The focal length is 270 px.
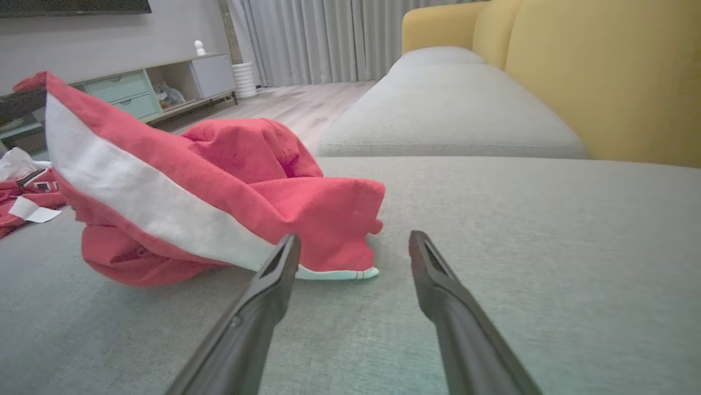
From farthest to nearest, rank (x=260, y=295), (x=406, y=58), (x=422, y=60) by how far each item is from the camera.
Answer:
(x=406, y=58)
(x=422, y=60)
(x=260, y=295)

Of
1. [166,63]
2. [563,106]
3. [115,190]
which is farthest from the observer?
[166,63]

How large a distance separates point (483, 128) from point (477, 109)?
9.1cm

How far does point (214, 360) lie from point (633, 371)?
195mm

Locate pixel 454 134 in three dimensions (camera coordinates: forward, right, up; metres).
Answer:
(0.530, 0.206, 0.167)

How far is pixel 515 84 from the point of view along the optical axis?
83.6cm

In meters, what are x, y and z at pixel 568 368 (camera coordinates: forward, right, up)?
(0.134, 0.113, -0.078)

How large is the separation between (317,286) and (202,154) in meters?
0.117

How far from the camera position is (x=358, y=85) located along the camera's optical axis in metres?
3.159

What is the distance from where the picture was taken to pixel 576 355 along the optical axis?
0.455ft

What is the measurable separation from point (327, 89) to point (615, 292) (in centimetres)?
341.6

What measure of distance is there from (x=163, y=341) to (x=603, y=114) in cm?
76.6

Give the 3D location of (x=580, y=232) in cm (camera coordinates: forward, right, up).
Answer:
(21.1, 18.5, -1.1)

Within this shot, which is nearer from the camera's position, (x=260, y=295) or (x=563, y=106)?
(x=260, y=295)

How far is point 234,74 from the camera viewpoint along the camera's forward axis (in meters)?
2.873

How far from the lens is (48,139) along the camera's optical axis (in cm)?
16.1

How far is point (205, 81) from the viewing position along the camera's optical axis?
242.7 cm

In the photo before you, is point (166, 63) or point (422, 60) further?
point (166, 63)

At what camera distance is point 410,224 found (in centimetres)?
23.6

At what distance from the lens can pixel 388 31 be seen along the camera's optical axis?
10.211 ft

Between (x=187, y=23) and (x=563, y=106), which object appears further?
(x=187, y=23)

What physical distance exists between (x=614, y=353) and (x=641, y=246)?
0.111m

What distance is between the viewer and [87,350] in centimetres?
17.3
